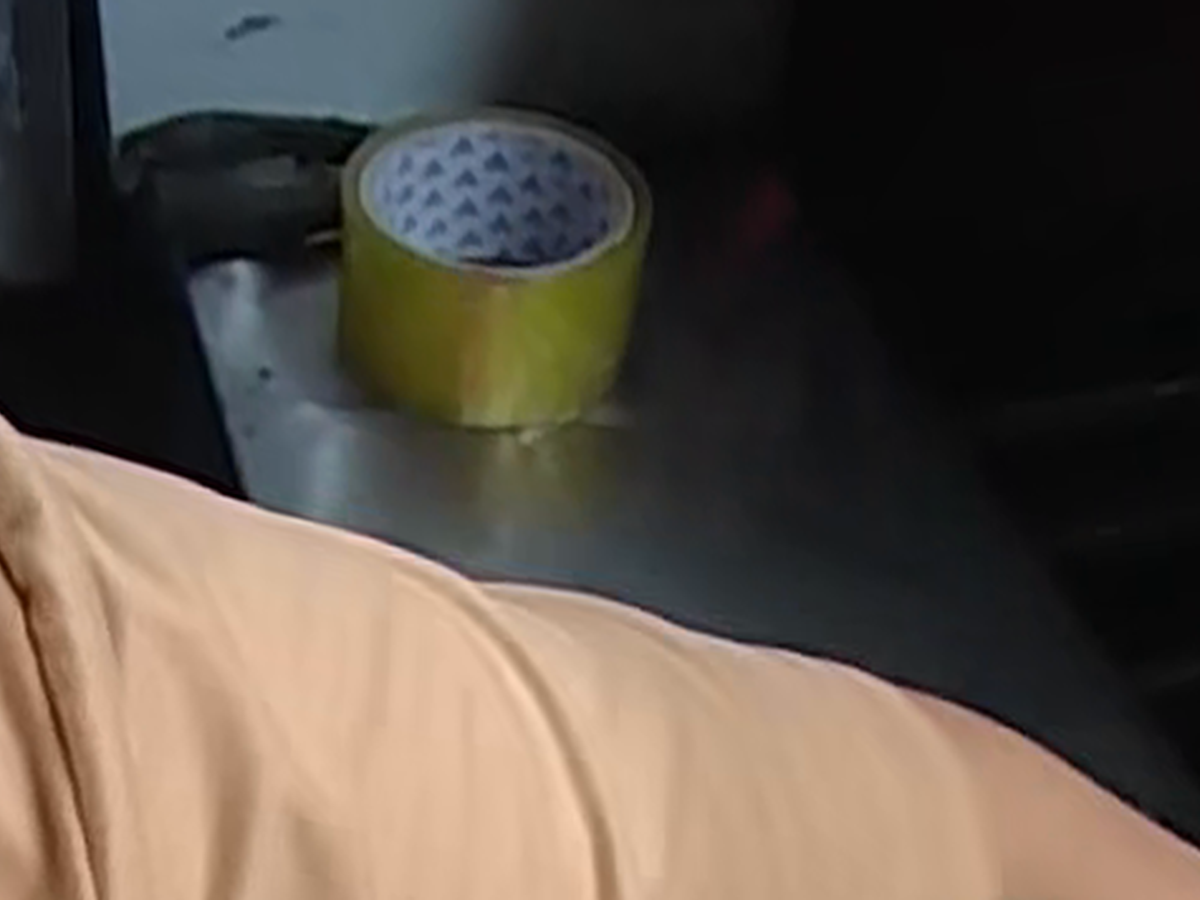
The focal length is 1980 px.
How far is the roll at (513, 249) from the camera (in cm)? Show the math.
Endpoints: (493, 107), (493, 430)
True size: about 10.5 cm
Apparent size = 430 - 107 = 323 px
Distance = focal length * true size / apparent size = 1980 * 10.5 / 323 = 64.4 cm
